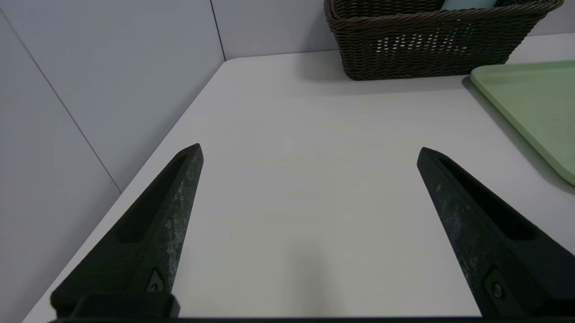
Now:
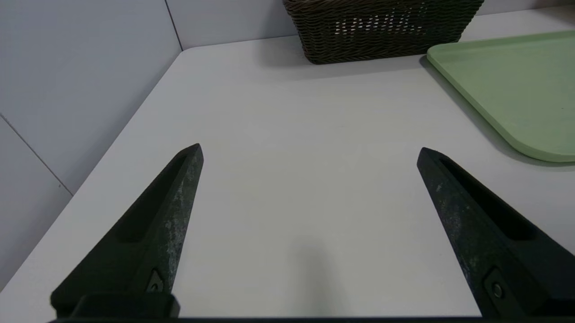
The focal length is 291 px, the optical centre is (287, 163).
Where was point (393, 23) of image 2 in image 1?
[436, 43]
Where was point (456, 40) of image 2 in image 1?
[503, 62]
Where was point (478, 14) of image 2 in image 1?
[528, 36]
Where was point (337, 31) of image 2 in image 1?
[378, 49]
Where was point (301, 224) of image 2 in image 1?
[333, 238]
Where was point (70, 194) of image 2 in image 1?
[119, 191]
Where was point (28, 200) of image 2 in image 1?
[85, 192]
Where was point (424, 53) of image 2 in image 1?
[467, 73]
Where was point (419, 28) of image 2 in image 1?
[464, 48]
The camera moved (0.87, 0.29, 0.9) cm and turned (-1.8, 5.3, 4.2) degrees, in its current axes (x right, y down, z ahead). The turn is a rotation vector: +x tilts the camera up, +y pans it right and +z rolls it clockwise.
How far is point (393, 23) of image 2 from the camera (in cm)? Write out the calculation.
Match in image 1: (436, 43)
Lens distortion: small
Corrected for the turn = (436, 43) rotated by (1.8, -5.3, -4.2) degrees = (396, 28)
Shift in y = 28 - 23 = 5 px, too small to triangulate
Depth ≈ 40.2 cm
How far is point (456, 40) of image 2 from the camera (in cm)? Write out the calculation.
Match in image 1: (503, 62)
Lens distortion: small
Corrected for the turn = (503, 62) rotated by (1.8, -5.3, -4.2) degrees = (458, 44)
Shift in y = 44 - 40 = 4 px, too small to triangulate
Depth ≈ 44.0 cm
